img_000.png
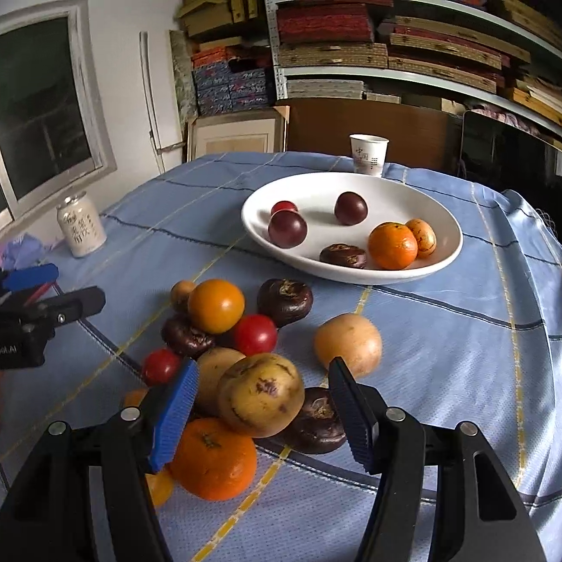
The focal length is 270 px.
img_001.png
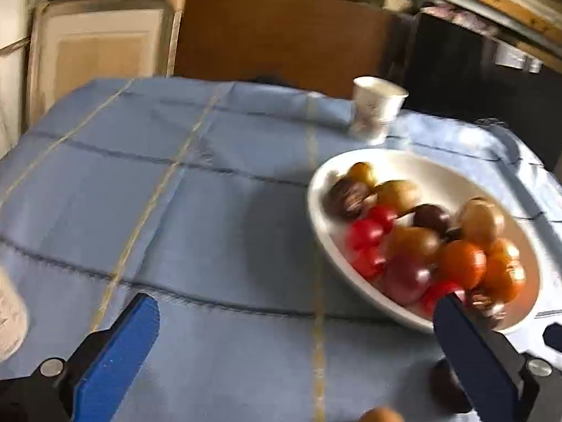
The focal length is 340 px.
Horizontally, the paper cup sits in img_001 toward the right.
